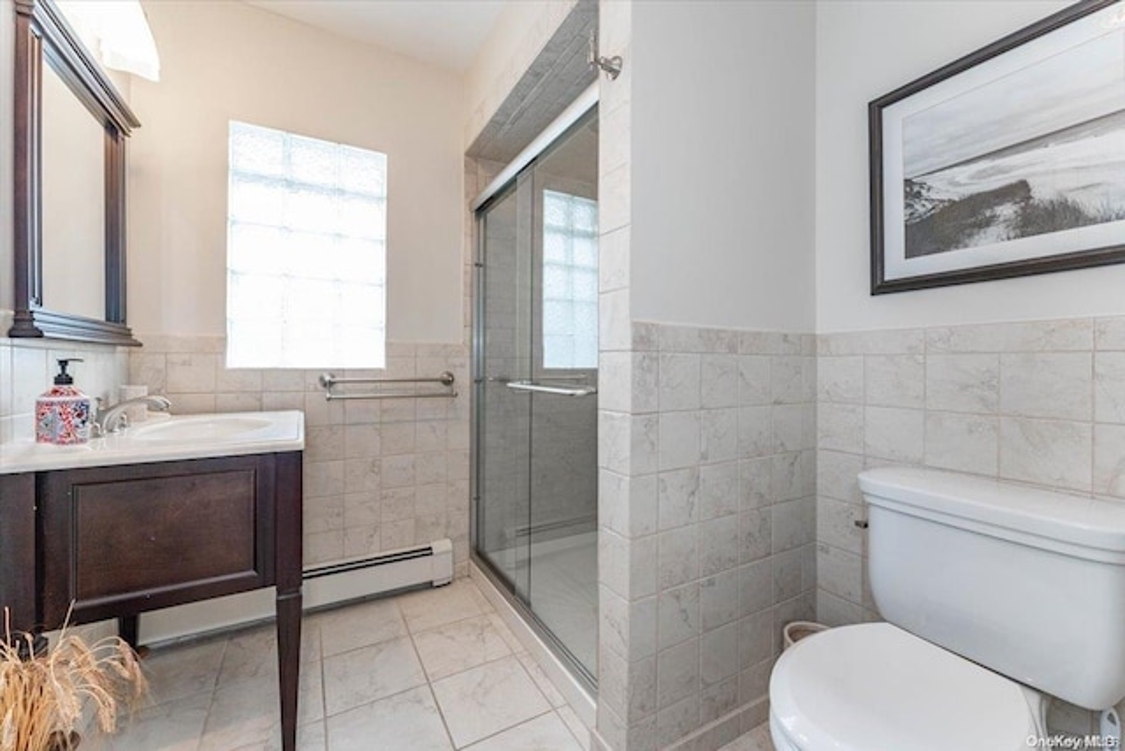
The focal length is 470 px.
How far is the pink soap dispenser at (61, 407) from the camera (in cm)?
113.7
